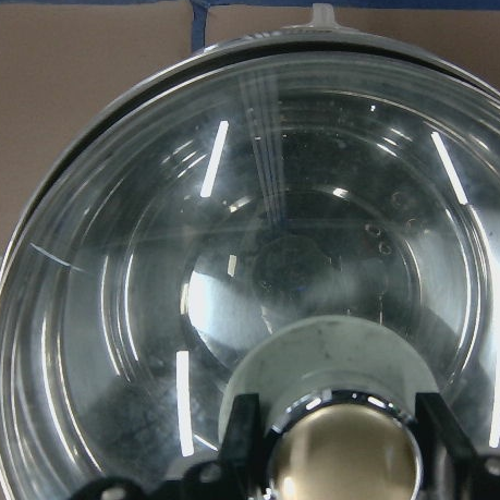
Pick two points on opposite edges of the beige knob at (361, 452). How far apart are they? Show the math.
Actual span ~ 3.7 cm
Edge pixels: (276, 452), (417, 452)
Span in the image = 417 - 276 = 141 px
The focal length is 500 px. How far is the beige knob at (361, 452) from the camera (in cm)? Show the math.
Depth = focal length * actual span / span in the image = 500 * 3.7 / 141 = 13.1 cm
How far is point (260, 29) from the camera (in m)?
0.302
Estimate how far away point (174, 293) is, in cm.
22.3
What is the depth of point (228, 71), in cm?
17.3
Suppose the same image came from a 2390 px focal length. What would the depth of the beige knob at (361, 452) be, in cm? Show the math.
Depth = focal length * actual span / span in the image = 2390 * 3.7 / 141 = 62.7 cm
